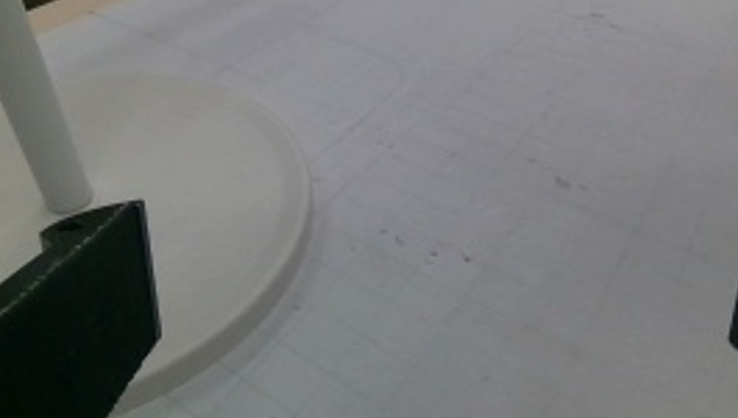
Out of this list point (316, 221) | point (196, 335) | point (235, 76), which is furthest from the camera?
point (235, 76)

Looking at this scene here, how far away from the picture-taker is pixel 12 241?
0.815 ft

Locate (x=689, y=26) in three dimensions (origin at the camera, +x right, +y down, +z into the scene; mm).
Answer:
(240, -137, 442)

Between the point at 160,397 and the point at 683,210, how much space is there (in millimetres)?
247

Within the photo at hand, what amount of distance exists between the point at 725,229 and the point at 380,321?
0.173m

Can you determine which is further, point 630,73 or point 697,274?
point 630,73

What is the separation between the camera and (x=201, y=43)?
0.397m

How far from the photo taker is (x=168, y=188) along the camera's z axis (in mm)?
276

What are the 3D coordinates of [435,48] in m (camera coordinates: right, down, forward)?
(0.045, -0.108, 0.403)

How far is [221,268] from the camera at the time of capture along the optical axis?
0.242 metres

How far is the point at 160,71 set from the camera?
0.370 m

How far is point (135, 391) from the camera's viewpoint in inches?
8.04

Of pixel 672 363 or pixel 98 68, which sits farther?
pixel 98 68

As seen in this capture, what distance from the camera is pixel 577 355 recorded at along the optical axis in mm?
228

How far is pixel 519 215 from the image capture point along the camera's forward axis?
0.933ft

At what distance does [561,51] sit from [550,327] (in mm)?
237

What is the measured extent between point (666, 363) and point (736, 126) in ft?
0.620

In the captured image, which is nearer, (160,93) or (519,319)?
(519,319)

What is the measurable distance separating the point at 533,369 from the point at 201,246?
0.139 meters

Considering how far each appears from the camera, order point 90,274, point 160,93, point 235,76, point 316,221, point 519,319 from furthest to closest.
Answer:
1. point 235,76
2. point 160,93
3. point 316,221
4. point 519,319
5. point 90,274

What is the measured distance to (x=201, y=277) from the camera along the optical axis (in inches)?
9.37

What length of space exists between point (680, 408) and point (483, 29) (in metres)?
0.293

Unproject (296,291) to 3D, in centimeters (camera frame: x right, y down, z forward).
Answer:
(-2.9, 3.3, 24.7)
